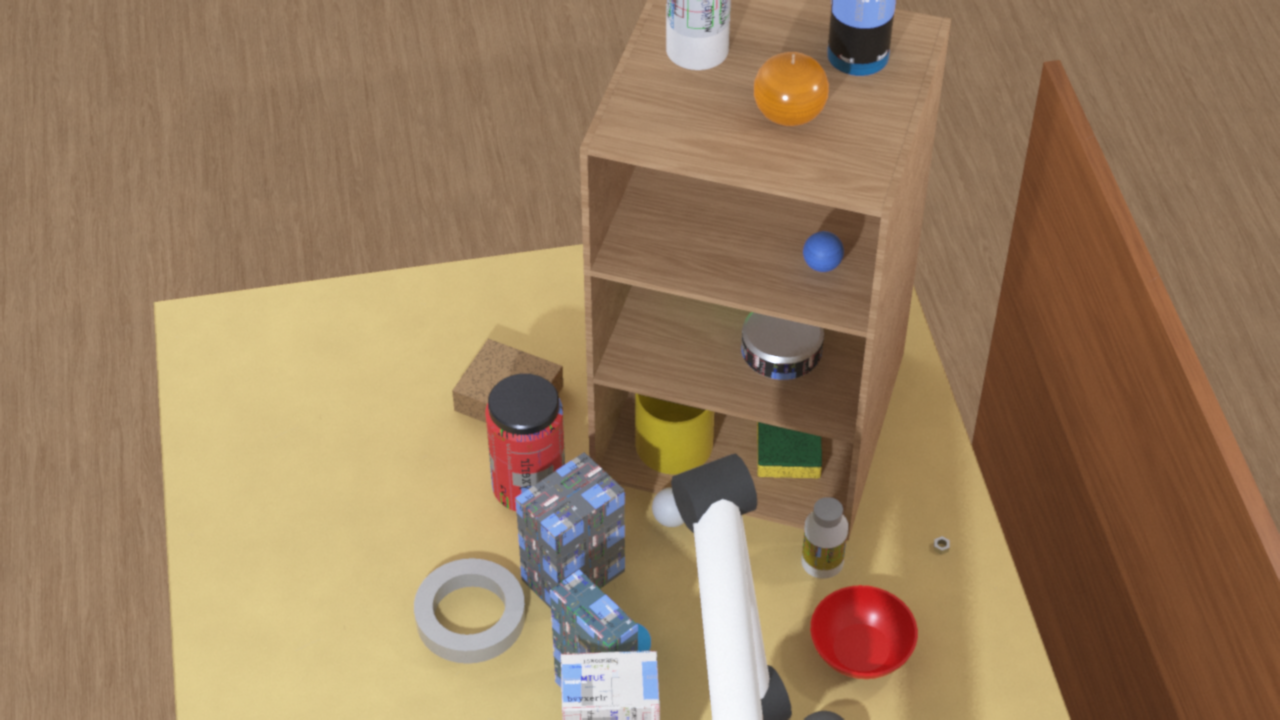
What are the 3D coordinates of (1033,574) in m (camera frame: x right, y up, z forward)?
(0.523, -0.285, 2.876)

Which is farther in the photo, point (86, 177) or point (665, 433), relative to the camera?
point (86, 177)

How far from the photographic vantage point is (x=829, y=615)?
224.3 centimetres

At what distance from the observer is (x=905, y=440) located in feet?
7.925

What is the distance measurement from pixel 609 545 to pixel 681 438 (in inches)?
6.22

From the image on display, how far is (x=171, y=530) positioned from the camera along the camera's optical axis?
2.336m

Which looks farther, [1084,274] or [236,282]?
[236,282]

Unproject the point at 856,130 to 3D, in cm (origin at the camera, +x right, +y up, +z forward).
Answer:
(20.1, 21.3, 201.2)

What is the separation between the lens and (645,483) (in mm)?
2368

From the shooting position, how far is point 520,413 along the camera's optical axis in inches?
88.46

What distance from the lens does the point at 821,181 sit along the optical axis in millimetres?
1969

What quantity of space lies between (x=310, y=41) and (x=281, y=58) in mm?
68

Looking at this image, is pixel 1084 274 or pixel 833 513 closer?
pixel 833 513

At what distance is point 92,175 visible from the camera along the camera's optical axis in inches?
150.58

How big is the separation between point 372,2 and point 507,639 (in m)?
2.166

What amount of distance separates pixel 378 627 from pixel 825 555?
473mm

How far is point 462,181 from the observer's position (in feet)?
12.514
